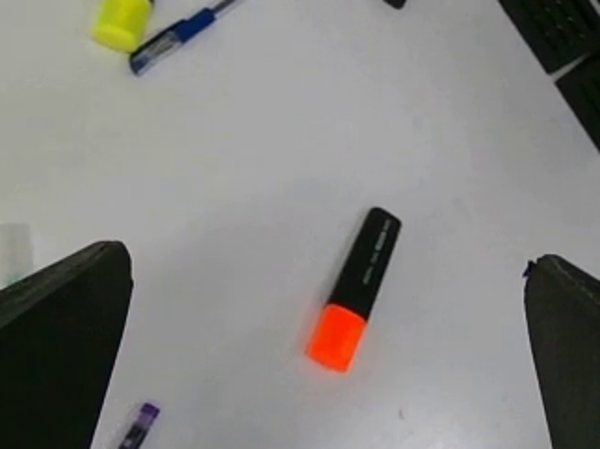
**Estimate depth: the surface at (147, 412). Roughly is fine. Answer in a sentence.**
The surface at (147, 412) sits 385 millimeters from the camera.

**Please identify which of the surface at (491, 38) and the surface at (428, 342) is nearest the camera. Answer in a sentence.**
Checking the surface at (491, 38) against the surface at (428, 342), the one with less depth is the surface at (428, 342).

**Next, the distance between the surface at (203, 368) and the surface at (528, 128). Roughly is fine. Answer in a sentence.**
The distance separating the surface at (203, 368) and the surface at (528, 128) is roughly 308 millimeters.

**I'd like the distance from the camera to the surface at (528, 128). Roughly is fine. Answer in a sentence.**
The surface at (528, 128) has a depth from the camera of 547 millimeters.

**Tell me the distance between the camera and the surface at (203, 368). Roughly is fine. Answer in a sentence.**
In camera coordinates, the surface at (203, 368) has a depth of 407 millimeters.

**What's the camera's distance to the surface at (389, 106)? Roughly is fine. Answer in a sentence.**
The range from the camera to the surface at (389, 106) is 499 millimeters.

**I need to know: is the surface at (446, 171) over 1000 millimeters from the camera? Yes or no?**
no

